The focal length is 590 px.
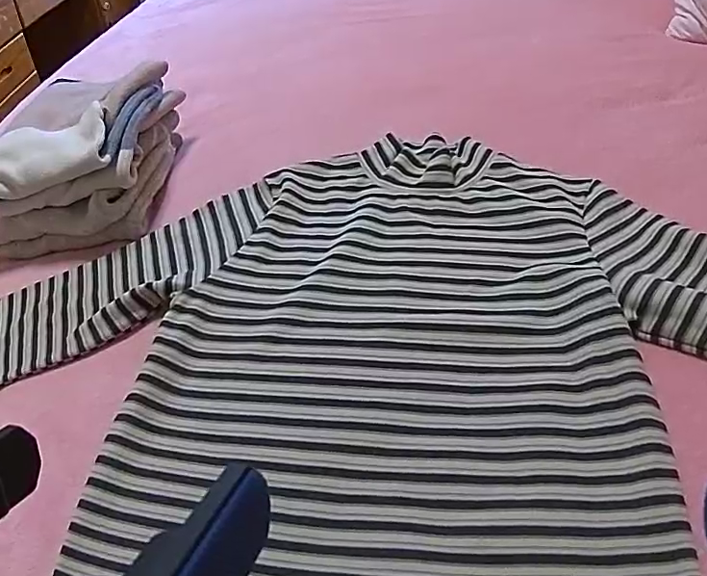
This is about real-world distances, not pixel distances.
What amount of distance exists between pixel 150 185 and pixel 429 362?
42.9cm

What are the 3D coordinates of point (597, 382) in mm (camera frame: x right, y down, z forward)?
(172, 68, 390)

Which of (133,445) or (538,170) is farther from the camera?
(538,170)

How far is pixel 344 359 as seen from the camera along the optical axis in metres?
0.458

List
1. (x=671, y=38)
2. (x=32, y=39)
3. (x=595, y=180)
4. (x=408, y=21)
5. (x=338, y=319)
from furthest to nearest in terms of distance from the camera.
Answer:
(x=32, y=39) > (x=408, y=21) > (x=671, y=38) > (x=595, y=180) > (x=338, y=319)

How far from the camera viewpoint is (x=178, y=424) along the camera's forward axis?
1.459ft

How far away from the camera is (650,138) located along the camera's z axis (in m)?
0.621

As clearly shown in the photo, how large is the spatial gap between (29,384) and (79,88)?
0.425m

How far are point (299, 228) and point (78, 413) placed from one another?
27.9 centimetres

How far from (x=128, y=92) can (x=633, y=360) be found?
2.029 ft

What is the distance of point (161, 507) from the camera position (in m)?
0.390

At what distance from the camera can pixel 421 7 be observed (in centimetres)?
102.7

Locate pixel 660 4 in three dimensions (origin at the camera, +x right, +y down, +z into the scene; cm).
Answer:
(56.1, -56.2, 93.3)

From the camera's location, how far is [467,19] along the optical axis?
94.4cm

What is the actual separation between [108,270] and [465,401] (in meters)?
0.415

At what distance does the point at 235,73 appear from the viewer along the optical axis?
3.035 ft

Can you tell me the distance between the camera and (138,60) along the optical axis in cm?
108.2

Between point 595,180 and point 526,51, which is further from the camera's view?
point 526,51

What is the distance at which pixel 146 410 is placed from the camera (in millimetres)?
450

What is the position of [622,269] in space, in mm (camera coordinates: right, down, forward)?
(223, -17, 456)

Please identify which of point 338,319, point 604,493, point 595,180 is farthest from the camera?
point 595,180

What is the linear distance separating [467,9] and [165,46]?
60.9 cm

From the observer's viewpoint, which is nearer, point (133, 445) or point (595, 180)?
point (133, 445)
